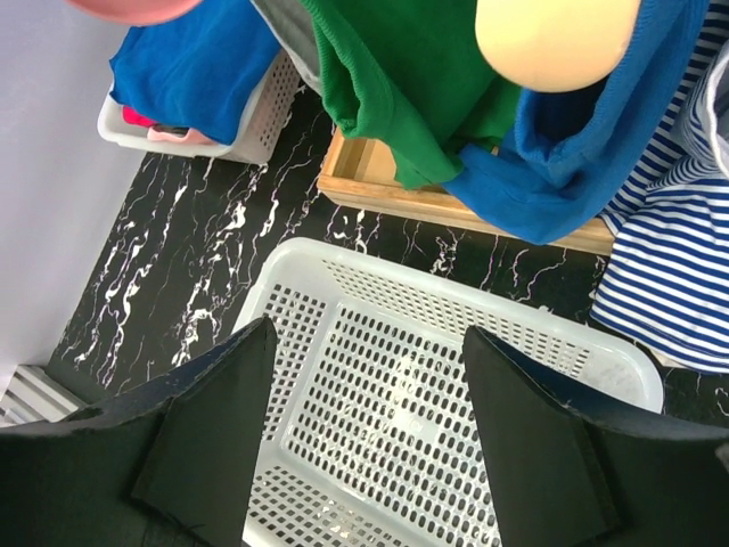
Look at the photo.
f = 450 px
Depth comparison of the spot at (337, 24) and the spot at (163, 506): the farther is the spot at (337, 24).
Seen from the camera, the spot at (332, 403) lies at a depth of 48.8 cm.
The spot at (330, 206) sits 55.6 cm from the camera.
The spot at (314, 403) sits 49.6 cm from the camera.
